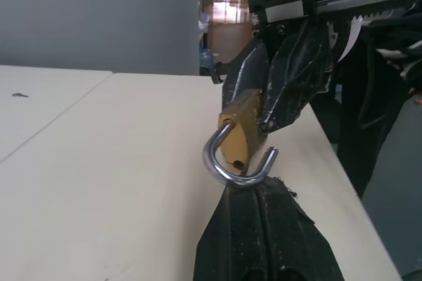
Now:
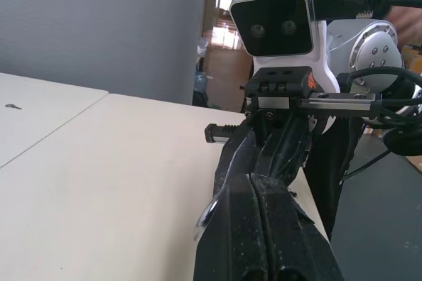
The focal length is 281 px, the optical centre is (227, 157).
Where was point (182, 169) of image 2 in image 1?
[192, 136]
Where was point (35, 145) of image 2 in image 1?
[44, 128]
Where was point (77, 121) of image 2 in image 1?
[83, 102]
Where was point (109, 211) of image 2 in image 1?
[121, 182]
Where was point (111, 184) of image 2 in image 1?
[121, 157]
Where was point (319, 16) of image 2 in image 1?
out of view
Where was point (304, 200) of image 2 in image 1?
[323, 155]
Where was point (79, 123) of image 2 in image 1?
[85, 103]
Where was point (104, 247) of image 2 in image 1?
[120, 216]
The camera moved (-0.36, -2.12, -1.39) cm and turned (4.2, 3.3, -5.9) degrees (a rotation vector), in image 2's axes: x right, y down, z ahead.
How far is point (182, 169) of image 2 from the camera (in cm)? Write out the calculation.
Same point in image 1: (192, 136)
Lens distortion: small
Without the rotation = (192, 136) rotated by (-4.2, -3.3, 5.9) degrees = (177, 152)
Shift in y = 152 - 169 = -17 px
Pixels from centre = 152 - 157 = -5 px
Depth = (focal length · move down - pixels from centre · move ahead) / shift = (281 · (-2.12) - (-5) · (-1.39)) / (-17) = (-595.72 - 6.95) / (-17) = -602.67 / (-17) = 35.5 cm
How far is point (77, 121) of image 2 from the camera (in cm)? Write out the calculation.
Same point in image 1: (83, 102)
Lens distortion: small
Without the rotation = (83, 102) rotated by (-4.2, -3.3, 5.9) degrees = (70, 106)
Shift in y = 106 - 121 = -15 px
Pixels from centre = 106 - 157 = -51 px
Depth = (focal length · move down - pixels from centre · move ahead) / shift = (281 · (-2.12) - (-51) · (-1.39)) / (-15) = (-595.72 - 70.89) / (-15) = -666.61 / (-15) = 44.4 cm
